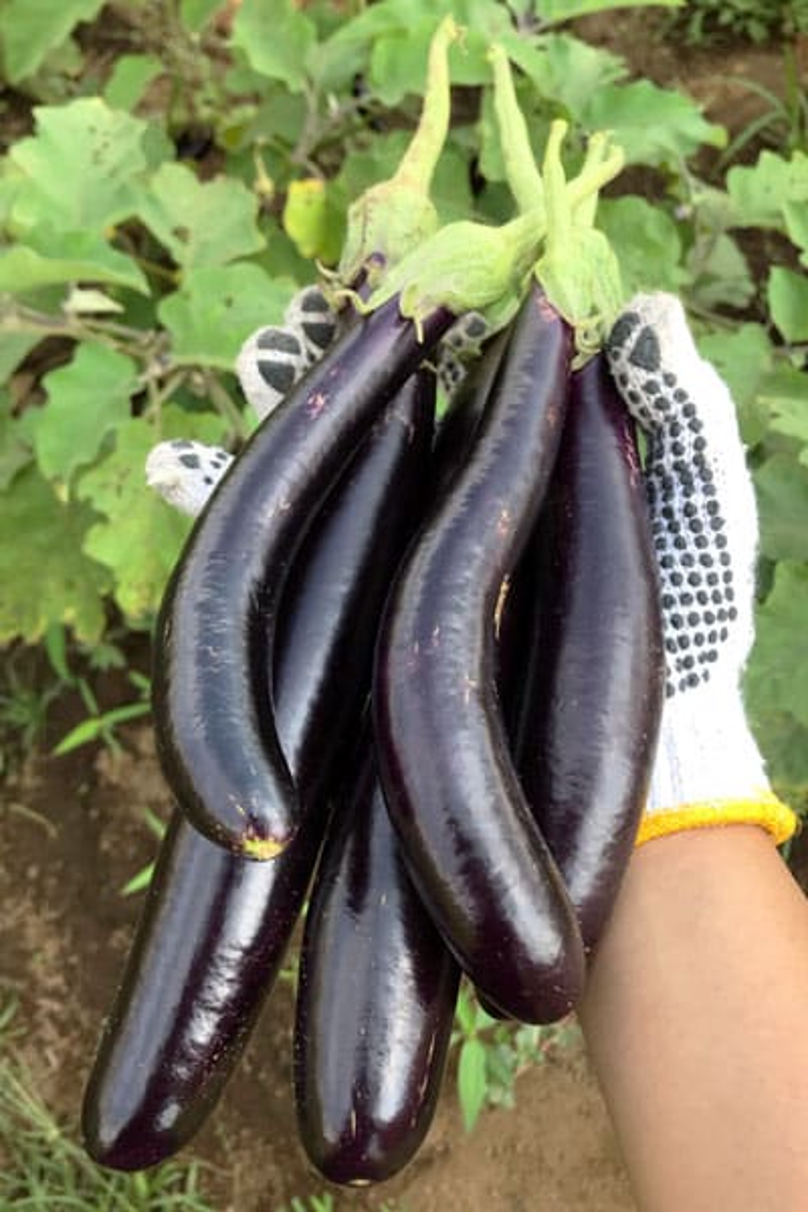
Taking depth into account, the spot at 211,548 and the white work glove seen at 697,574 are 203 mm apart.
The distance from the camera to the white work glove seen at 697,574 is 705 mm.
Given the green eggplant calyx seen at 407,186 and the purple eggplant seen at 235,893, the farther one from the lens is the green eggplant calyx.
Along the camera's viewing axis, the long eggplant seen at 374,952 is 567 mm out.
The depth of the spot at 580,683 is 591 mm.
